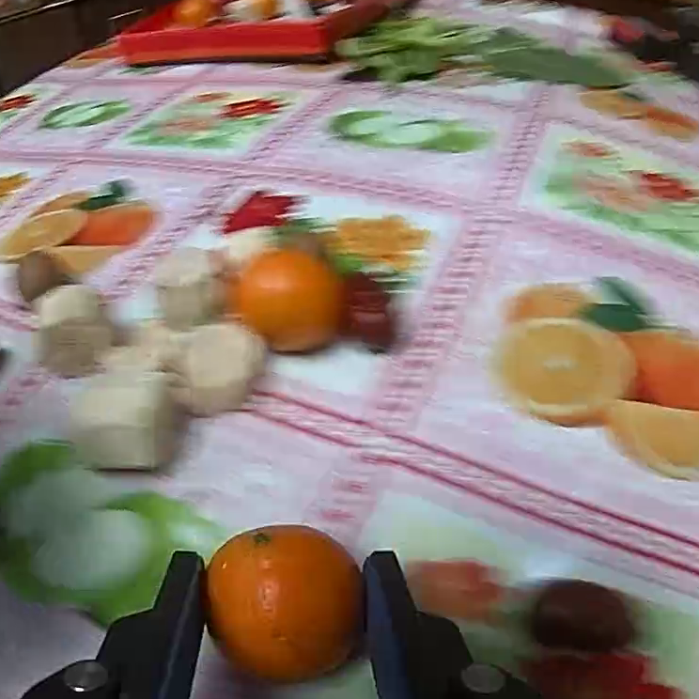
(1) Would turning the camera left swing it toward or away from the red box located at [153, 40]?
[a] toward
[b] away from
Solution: [a]
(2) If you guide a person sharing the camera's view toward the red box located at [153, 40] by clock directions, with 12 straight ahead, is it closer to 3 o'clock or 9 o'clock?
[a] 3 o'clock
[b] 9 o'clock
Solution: [b]
